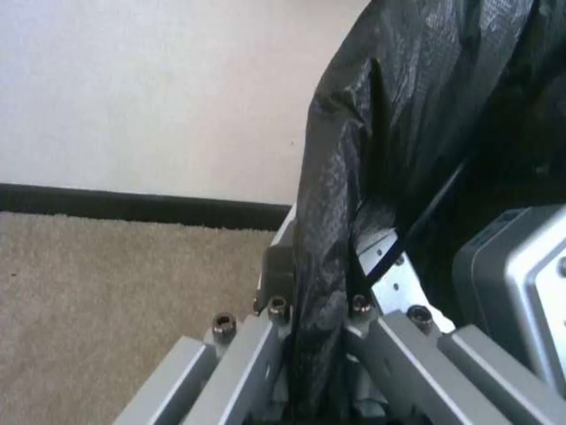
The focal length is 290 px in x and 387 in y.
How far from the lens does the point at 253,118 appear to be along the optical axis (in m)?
0.46

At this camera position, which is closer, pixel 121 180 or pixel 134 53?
pixel 134 53

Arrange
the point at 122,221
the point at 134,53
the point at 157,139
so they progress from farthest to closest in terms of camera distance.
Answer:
1. the point at 122,221
2. the point at 157,139
3. the point at 134,53

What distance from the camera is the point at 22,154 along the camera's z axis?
0.49 meters

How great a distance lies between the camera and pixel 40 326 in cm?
45.0

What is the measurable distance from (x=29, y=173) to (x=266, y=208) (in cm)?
43.3

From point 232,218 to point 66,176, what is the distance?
307 mm

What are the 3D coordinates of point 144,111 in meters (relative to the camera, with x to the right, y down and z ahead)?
(-0.215, -0.121, 0.445)

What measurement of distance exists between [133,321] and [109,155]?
0.22 meters

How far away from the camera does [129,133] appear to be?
1.536 feet

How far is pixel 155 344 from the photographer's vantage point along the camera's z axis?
1.496 feet

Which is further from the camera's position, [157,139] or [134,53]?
[157,139]

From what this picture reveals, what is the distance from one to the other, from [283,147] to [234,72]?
126mm

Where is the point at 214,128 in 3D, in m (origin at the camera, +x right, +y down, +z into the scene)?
(-0.111, -0.105, 0.467)

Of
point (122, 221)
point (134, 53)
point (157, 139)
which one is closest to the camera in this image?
point (134, 53)

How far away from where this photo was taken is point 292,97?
438mm

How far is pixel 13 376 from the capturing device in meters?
0.41

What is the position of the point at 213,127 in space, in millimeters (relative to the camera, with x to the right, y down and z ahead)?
(-111, -107, 466)

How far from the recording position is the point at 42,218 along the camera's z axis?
21.74 inches

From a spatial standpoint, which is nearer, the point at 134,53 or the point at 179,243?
the point at 134,53

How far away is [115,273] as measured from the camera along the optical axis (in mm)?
513

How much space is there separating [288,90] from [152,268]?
13.43 inches

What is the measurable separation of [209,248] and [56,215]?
30.6 centimetres
